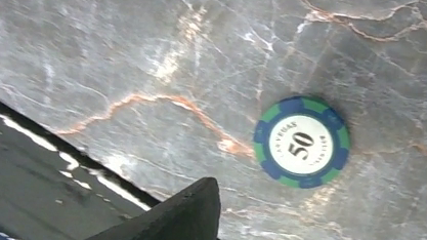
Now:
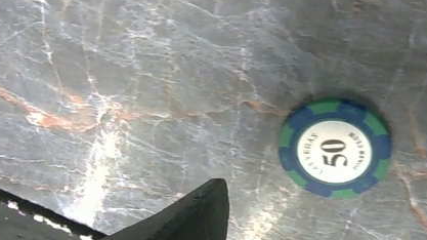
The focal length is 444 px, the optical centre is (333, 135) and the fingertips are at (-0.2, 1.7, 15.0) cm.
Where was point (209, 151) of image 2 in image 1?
[371, 186]
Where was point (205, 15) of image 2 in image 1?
[401, 73]
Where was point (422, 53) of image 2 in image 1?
out of view
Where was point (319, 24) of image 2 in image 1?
out of view
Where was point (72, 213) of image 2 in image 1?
[225, 234]
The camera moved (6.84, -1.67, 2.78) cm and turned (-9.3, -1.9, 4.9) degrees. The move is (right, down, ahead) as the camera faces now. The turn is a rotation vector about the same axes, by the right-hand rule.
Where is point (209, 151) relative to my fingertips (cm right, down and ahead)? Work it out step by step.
Same point in image 1: (371, 186)
Lens distortion: small
Corrected for the turn = (371, 186) rotated by (9.3, 1.9, -4.9) degrees = (387, 110)
Shift in x = 387 - 209 = 178 px
Pixels from centre = 387 - 333 = 54 px
Depth = (focal length * move right - pixels from centre * move ahead) / shift = (444 * 6.84 - 54 * 2.78) / 178 = (3036.96 - 150.12) / 178 = 2886.84 / 178 = 16.2 cm
Right of the camera = (x - centre x) * depth / focal length = (209 - 333) * 16.2 / 444 = -4.5 cm
Down from the camera = (y - centre y) * depth / focal length = (151 - 135) * 16.2 / 444 = 0.6 cm
From the fingertips = (right, down, depth) - fingertips = (-4.5, 0.6, 16.2) - (-0.2, 1.7, 15.0) = (-4.3, -1.1, 1.2) cm
Between the fingers? no
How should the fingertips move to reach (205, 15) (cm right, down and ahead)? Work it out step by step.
Same point in image 1: (401, 73)
Lens distortion: small
Corrected for the turn = (401, 73) rotated by (9.3, 1.9, -4.9) degrees = (410, -10)
Shift in x = 410 - 205 = 205 px
Pixels from centre = 410 - 333 = 77 px
Depth = (focal length * move right - pixels from centre * move ahead) / shift = (444 * 6.84 - 77 * 2.78) / 205 = (3036.96 - 214.06) / 205 = 2822.9 / 205 = 13.8 cm
Right of the camera = (x - centre x) * depth / focal length = (205 - 333) * 13.8 / 444 = -4.0 cm
Down from the camera = (y - centre y) * depth / focal length = (15 - 135) * 13.8 / 444 = -3.7 cm
From the fingertips = (right, down, depth) - fingertips = (-4.0, -3.7, 13.8) - (-0.2, 1.7, 15.0) = (-3.8, -5.4, -1.2) cm
Between the fingers? no
